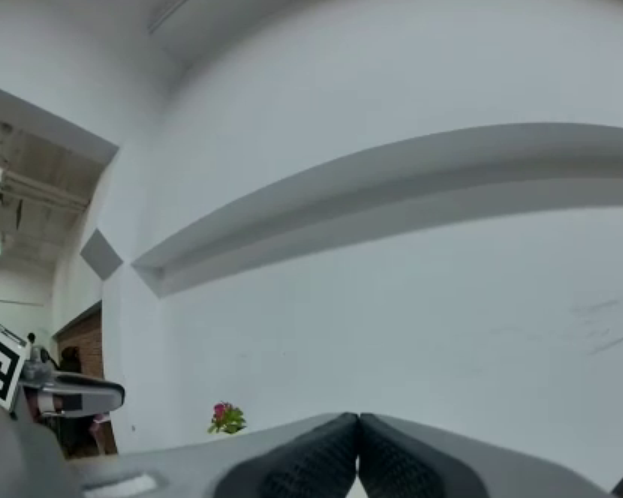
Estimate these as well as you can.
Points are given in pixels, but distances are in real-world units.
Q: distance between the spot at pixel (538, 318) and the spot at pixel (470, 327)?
17 cm
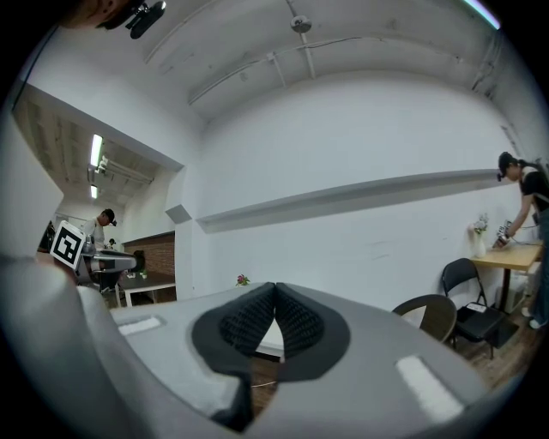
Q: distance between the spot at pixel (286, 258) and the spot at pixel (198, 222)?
107 cm
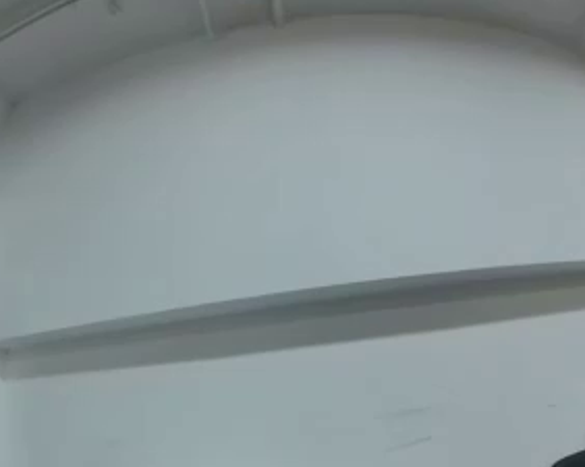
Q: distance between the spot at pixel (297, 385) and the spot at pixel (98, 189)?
114 cm
